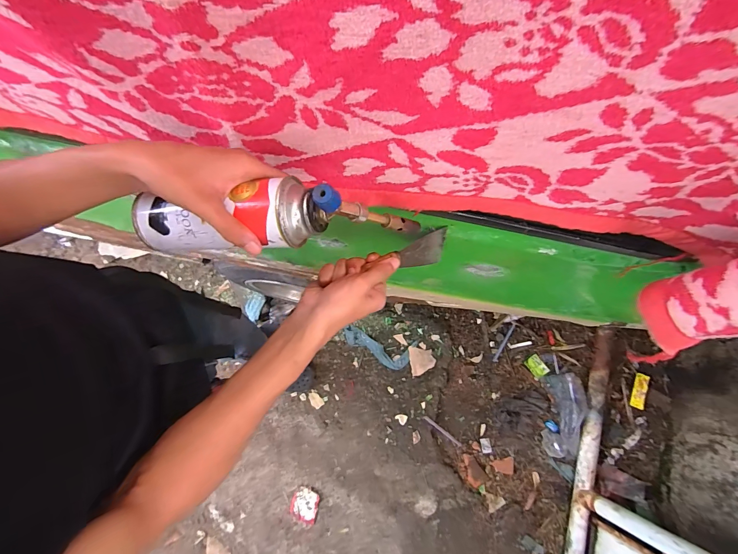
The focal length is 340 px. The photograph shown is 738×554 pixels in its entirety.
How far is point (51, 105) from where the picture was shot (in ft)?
1.189

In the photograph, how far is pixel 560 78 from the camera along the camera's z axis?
0.774 feet

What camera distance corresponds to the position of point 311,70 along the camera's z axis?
0.268m

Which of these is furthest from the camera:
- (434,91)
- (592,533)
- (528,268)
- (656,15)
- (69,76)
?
(592,533)

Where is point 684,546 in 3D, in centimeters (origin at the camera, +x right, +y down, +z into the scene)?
(79.6, 68.1, 86.0)

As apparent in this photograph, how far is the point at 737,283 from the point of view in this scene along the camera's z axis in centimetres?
27.5

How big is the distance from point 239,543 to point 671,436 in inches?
59.91

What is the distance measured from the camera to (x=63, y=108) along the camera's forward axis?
0.362 metres

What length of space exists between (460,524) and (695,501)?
711mm

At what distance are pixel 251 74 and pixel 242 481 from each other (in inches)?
52.03

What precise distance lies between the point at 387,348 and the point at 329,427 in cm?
35.4

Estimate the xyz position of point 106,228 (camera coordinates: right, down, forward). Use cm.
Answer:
(-59.9, -11.1, 77.9)

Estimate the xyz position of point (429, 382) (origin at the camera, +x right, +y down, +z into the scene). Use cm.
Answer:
(22.5, 38.9, 126.4)

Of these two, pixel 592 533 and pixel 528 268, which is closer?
pixel 528 268

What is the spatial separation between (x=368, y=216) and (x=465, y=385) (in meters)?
1.121

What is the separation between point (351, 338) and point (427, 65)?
112.6 centimetres

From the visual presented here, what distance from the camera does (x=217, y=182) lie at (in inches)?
11.71

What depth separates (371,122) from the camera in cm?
31.1

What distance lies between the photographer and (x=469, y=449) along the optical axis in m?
1.230

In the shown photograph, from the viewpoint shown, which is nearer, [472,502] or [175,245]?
[175,245]

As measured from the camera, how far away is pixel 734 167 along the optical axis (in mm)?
274

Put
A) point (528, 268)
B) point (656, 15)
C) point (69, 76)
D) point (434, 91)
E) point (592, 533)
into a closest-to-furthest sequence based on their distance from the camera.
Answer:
point (656, 15), point (434, 91), point (69, 76), point (528, 268), point (592, 533)
